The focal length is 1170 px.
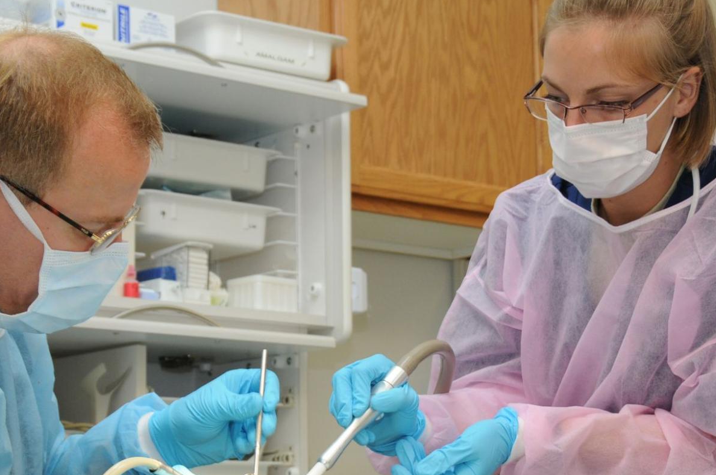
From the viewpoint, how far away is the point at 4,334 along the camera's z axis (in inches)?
53.7

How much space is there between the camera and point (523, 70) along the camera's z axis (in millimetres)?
2952

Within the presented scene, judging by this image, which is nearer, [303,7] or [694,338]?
[694,338]

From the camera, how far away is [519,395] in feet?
5.76

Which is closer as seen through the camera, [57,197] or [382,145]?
[57,197]

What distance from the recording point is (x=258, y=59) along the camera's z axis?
2421mm

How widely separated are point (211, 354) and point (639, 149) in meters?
1.23

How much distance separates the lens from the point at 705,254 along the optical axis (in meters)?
1.56

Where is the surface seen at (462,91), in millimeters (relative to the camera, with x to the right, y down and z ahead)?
(247, -347, 2817)

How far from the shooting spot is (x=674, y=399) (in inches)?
60.8

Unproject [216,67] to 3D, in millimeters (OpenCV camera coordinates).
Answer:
(-275, -330, 2274)

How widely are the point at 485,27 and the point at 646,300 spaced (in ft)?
4.68

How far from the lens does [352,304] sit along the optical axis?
8.65 ft

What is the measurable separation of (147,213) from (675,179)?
1046mm

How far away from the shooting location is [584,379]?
165cm

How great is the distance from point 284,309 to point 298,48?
55 cm

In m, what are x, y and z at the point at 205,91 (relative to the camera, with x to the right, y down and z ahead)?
(-0.31, -0.30, 2.36)

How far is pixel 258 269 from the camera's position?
260cm

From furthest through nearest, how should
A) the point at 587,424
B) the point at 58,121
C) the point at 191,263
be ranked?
the point at 191,263 > the point at 587,424 > the point at 58,121

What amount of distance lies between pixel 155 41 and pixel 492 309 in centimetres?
88

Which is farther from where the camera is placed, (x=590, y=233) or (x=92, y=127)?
(x=590, y=233)

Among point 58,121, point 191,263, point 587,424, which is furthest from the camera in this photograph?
point 191,263

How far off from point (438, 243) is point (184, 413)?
1.79 meters
